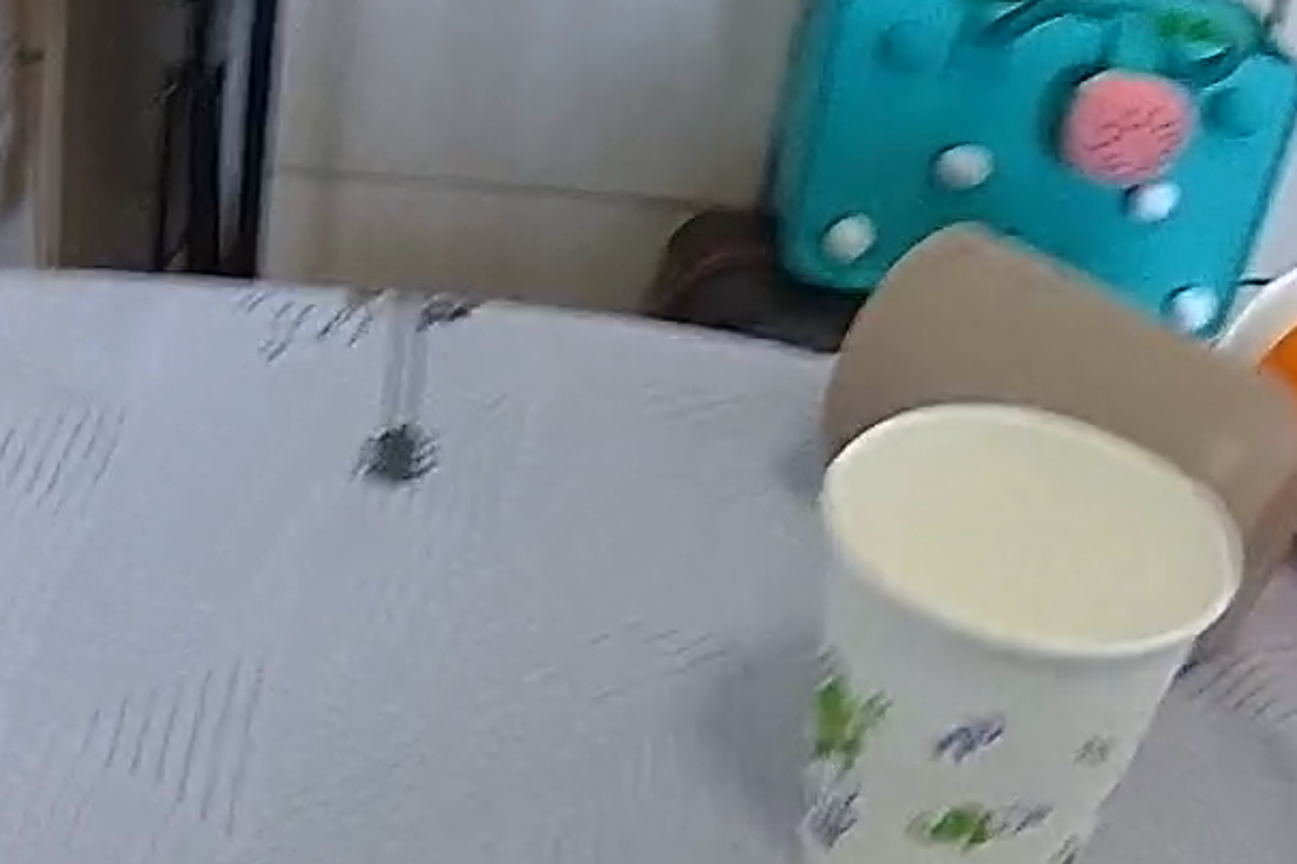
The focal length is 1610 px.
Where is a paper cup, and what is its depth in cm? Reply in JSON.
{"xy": [1025, 573], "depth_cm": 25.0}
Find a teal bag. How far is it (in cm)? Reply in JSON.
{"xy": [955, 50], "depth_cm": 84.1}
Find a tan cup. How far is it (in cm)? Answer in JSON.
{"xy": [978, 322], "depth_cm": 36.4}
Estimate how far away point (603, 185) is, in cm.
104.5
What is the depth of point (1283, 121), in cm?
90.4
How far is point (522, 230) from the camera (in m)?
1.051
